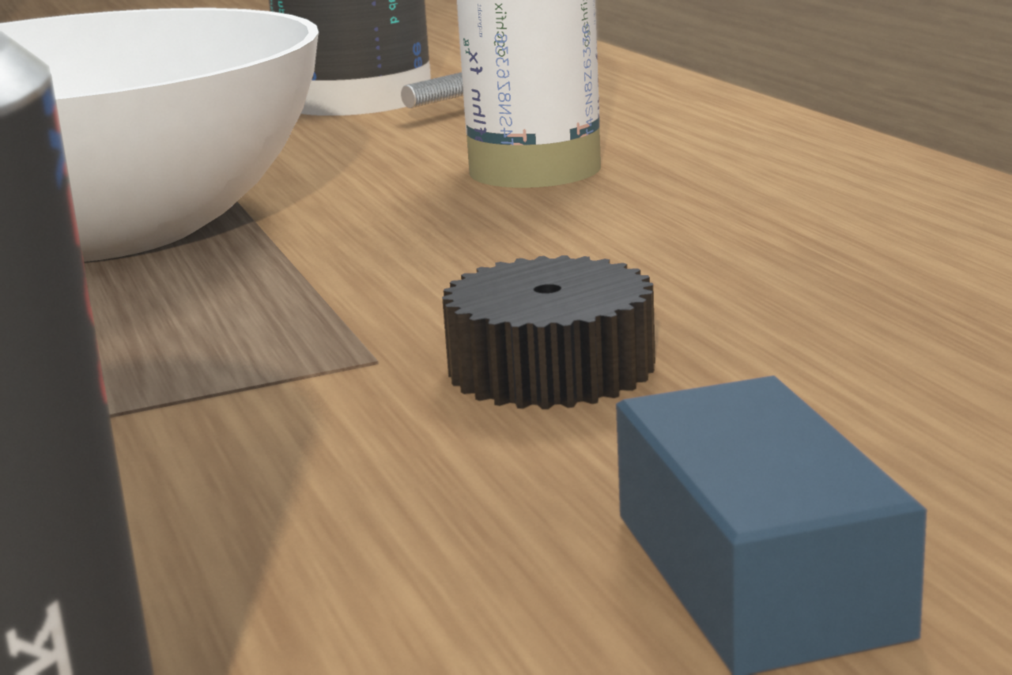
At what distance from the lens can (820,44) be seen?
4000mm

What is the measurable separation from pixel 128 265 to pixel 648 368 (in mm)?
181

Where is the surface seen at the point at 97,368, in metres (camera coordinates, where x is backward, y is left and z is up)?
(-0.189, 0.052, -0.004)

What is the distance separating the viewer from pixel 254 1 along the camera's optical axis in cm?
96.0

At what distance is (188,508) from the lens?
0.990ft

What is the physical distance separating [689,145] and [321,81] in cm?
17.0

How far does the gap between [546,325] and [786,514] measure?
10.9 cm

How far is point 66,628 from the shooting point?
7.07 inches

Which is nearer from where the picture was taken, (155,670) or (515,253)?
(155,670)

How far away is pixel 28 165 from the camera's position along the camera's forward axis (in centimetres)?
16.7

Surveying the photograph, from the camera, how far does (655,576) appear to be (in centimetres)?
26.6

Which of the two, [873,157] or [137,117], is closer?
[137,117]

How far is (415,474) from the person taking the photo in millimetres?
310

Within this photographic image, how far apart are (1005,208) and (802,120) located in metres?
0.133

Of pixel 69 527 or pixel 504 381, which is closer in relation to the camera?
pixel 69 527

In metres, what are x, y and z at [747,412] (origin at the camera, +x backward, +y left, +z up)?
(-0.267, -0.043, -0.013)

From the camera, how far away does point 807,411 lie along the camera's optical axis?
266 mm

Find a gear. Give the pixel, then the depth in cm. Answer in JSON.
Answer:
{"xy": [549, 331], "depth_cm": 33.2}
